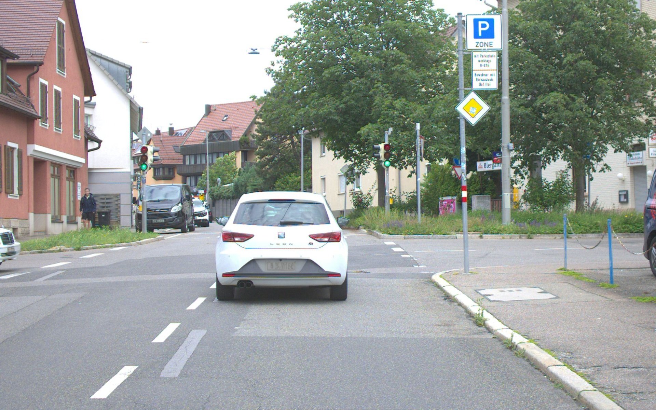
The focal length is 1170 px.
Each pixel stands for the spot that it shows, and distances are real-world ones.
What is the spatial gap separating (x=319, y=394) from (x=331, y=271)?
5857mm

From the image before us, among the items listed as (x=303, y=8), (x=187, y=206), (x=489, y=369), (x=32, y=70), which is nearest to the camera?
(x=489, y=369)

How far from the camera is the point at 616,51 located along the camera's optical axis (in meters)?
37.1

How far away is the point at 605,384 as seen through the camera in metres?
8.77

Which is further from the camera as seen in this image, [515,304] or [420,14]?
[420,14]

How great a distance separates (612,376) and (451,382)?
126 cm

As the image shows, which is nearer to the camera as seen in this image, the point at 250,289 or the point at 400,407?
the point at 400,407

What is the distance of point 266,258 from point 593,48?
83.2 ft

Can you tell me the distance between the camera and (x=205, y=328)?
12.5 meters

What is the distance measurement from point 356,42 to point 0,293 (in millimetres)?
30971

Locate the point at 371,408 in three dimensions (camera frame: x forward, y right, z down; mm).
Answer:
(8171, 317, 1439)

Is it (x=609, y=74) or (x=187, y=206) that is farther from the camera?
(x=187, y=206)

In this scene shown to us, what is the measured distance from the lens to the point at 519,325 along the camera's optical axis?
1247cm

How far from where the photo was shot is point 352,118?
153ft

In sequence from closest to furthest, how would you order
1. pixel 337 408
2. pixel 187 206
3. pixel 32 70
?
pixel 337 408
pixel 32 70
pixel 187 206

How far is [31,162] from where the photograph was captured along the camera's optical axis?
39626mm

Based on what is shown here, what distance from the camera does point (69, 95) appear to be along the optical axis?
143 feet

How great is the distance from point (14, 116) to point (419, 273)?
2109 cm

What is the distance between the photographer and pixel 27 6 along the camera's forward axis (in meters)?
43.3

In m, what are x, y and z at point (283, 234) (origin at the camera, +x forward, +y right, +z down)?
(14.43, -0.52, 0.41)

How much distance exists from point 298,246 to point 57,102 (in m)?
29.5

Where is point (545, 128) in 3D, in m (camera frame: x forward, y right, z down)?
(37.50, 7.03, -2.29)

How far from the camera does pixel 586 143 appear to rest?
3698 cm
